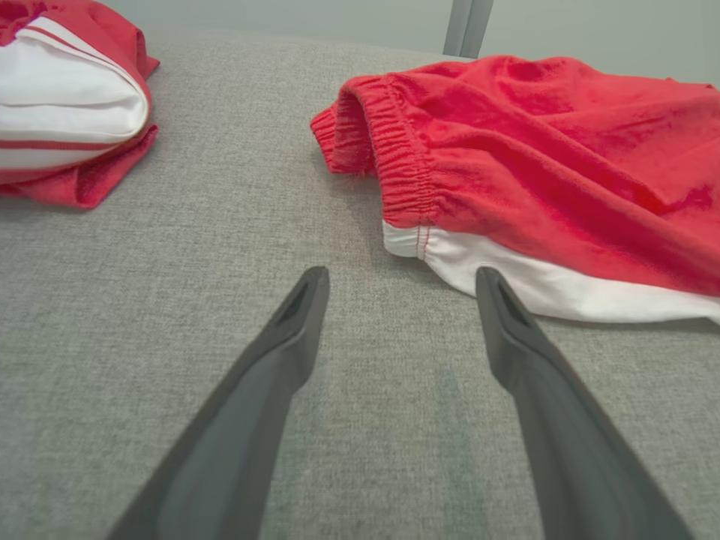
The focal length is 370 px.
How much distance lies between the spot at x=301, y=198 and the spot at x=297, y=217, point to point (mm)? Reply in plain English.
The real-world distance between the spot at x=301, y=198 and the spot at x=297, y=217 is approximately 13 mm.
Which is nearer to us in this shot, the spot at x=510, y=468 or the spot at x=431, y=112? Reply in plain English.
Of the spot at x=510, y=468 and the spot at x=431, y=112, the camera is closer to the spot at x=510, y=468.
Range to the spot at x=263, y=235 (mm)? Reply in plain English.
Judging by eye, the spot at x=263, y=235 is 163 mm from the camera.
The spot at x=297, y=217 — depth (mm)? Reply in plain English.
The spot at x=297, y=217 sits 170 mm from the camera.
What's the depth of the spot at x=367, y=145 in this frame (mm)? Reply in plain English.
Looking through the camera, the spot at x=367, y=145 is about 169 mm away.
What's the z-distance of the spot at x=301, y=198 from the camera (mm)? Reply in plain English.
The spot at x=301, y=198 appears at a camera distance of 178 mm.
